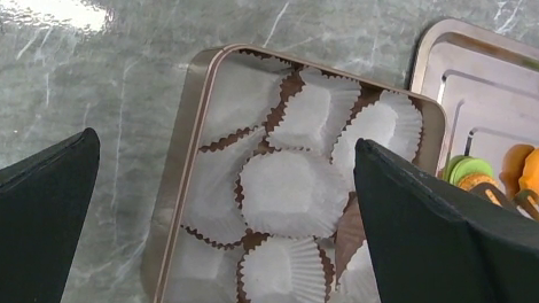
### Can you tell me the distance from the gripper's fingers to the tray at column 508, row 94? (Unit: centimeters) Round it. Don't use digits.
thirty-eight centimetres

